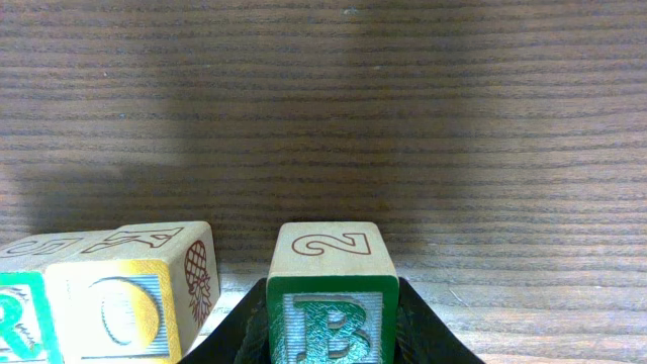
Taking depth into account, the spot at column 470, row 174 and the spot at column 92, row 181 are 5 inches apart.
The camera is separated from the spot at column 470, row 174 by 4 inches.
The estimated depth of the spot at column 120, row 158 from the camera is 4 inches.
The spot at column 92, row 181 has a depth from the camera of 4 inches.
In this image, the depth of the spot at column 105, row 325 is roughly 3 inches.
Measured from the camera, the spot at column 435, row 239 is 4 inches away.
